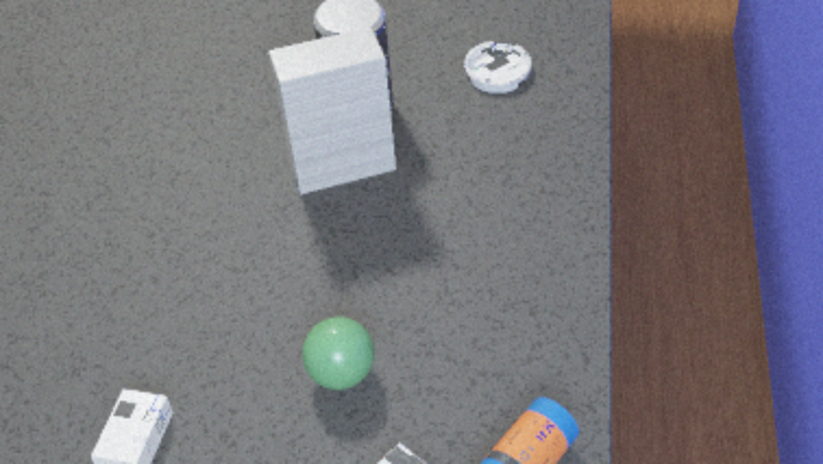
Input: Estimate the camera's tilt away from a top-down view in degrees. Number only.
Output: 41
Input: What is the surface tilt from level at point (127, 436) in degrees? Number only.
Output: 0
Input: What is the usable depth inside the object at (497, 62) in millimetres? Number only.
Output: 9
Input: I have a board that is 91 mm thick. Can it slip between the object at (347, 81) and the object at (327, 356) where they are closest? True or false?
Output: true
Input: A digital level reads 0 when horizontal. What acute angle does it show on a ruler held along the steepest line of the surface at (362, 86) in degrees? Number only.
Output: 90
